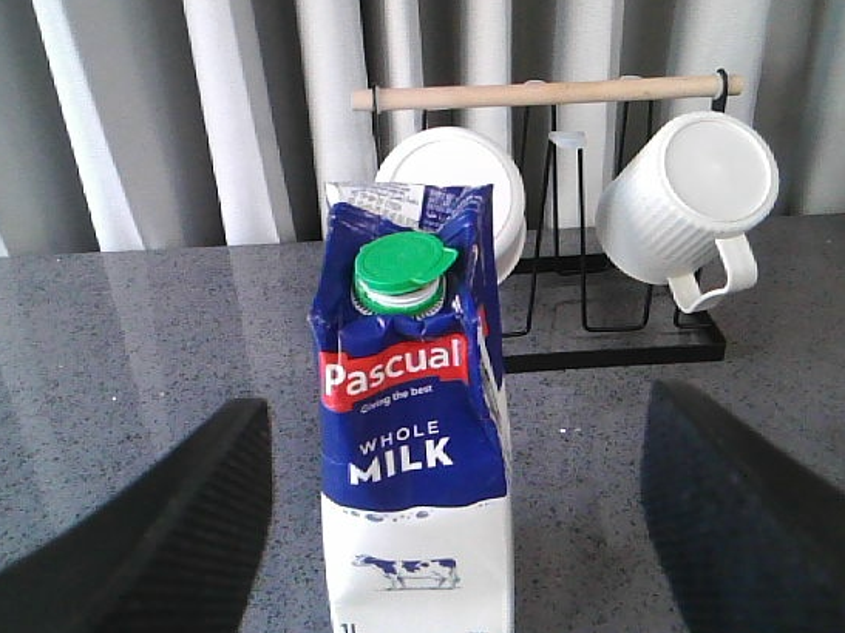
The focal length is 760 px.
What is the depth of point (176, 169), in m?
0.642
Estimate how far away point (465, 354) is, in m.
0.248
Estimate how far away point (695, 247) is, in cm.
43.5
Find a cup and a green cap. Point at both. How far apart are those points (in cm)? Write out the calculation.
Cup: pixel (702, 182), depth ≈ 42.2 cm
Green cap: pixel (400, 263), depth ≈ 24.5 cm
Offset across the image ≈ 15.5 cm
Depth offset = 42.2 − 24.5 = 17.7 cm
Straight-line distance = √(offset across the image² + depth offset²) = √(15.5² + 17.7²) = 23.5 cm
